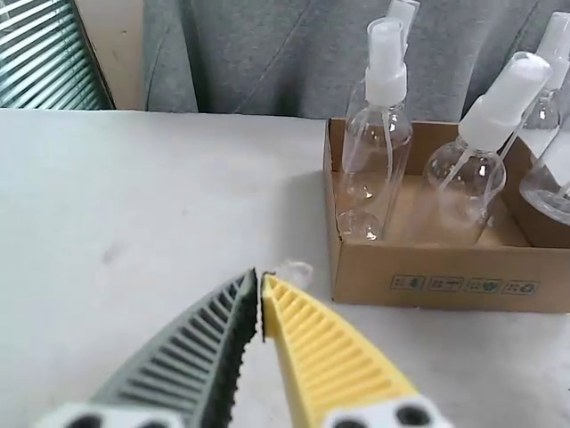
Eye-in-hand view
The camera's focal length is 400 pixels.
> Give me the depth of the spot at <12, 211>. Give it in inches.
12.9 in
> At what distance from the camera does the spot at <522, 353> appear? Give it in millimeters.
234 mm
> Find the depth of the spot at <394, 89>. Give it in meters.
0.222 m
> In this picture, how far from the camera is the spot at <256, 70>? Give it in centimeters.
44.0 cm
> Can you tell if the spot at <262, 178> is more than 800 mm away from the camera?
no
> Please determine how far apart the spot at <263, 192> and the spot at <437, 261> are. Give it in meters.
0.181 m
